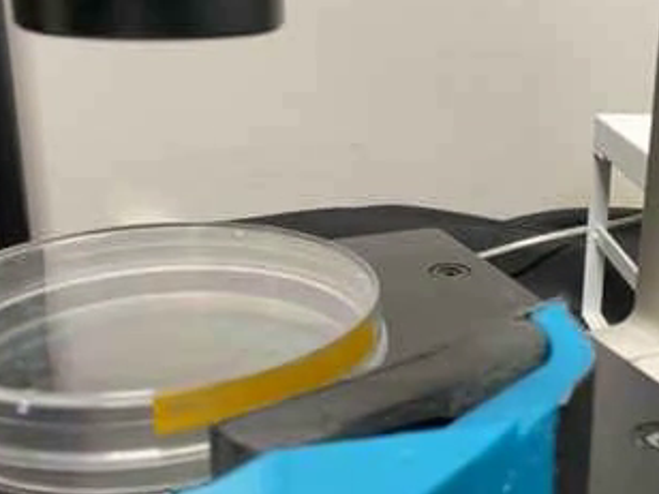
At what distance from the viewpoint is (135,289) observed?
0.675 ft

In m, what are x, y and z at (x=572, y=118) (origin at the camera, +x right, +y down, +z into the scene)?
(0.242, -0.129, 0.942)

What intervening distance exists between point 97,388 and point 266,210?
794 mm

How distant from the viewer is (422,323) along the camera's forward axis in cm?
23.7

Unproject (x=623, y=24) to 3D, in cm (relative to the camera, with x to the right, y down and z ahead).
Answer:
(28.7, -21.8, 91.3)

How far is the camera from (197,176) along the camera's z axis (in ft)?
3.114

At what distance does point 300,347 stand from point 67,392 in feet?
0.131

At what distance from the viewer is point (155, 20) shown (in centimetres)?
14.9

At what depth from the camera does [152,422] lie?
6.27 inches

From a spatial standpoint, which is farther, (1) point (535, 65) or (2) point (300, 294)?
(1) point (535, 65)

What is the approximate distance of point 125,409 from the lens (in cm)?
15.8

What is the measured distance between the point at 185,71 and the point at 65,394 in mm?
783

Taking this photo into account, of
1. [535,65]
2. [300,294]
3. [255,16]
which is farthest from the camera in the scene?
[535,65]

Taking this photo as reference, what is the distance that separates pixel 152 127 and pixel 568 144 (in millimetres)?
405

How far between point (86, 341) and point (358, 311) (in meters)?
0.051

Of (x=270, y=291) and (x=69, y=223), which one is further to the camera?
(x=69, y=223)

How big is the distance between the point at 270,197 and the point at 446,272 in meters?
0.696

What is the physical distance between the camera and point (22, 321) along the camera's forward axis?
0.637 feet

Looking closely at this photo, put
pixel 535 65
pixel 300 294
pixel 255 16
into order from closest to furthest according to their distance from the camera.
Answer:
pixel 255 16, pixel 300 294, pixel 535 65

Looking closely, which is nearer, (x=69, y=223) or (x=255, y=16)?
(x=255, y=16)

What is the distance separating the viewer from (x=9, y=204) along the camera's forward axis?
90.4cm

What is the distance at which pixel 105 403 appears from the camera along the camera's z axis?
15.8 centimetres

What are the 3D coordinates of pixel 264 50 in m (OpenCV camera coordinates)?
(-0.061, -0.184, 0.911)
